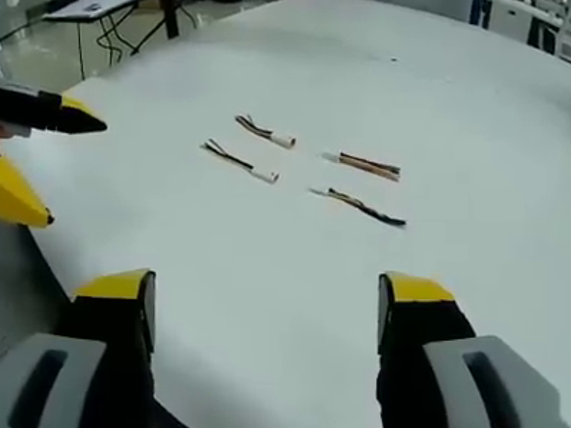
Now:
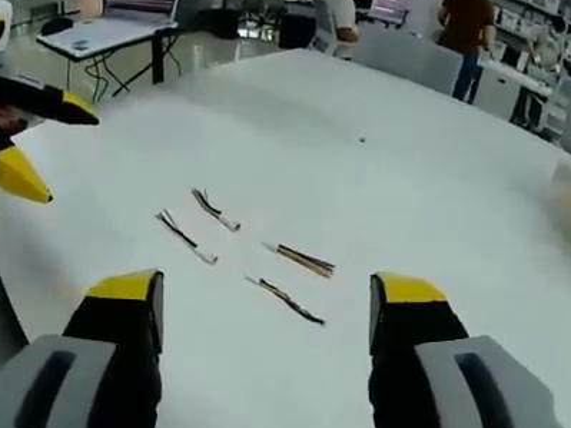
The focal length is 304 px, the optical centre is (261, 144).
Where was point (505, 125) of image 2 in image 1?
[525, 47]
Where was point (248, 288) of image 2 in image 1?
[314, 199]
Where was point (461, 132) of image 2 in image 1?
[485, 52]
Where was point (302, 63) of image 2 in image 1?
[316, 3]
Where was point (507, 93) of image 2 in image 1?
[519, 24]
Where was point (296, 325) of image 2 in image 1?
[373, 229]
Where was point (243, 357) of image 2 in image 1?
[327, 273]
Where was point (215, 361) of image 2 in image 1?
[296, 283]
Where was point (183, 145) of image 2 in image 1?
[216, 82]
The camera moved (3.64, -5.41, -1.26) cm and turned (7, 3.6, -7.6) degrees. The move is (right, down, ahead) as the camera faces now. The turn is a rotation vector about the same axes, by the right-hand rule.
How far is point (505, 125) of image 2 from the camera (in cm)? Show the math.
In image 1: (525, 47)
Lens distortion: too large to triangulate
Estimated depth ≈ 78.0 cm
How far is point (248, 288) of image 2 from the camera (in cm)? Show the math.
In image 1: (314, 199)
Lens distortion: too large to triangulate
Estimated depth ≈ 27.6 cm
